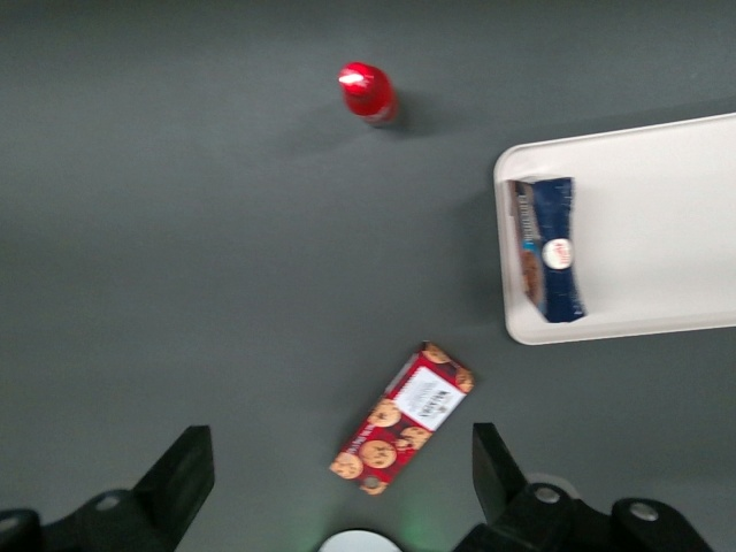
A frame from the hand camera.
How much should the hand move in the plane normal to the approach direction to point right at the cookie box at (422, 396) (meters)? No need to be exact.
Right by 0.08 m; down by 0.16 m
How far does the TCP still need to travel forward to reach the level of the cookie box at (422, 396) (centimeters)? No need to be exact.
38 cm
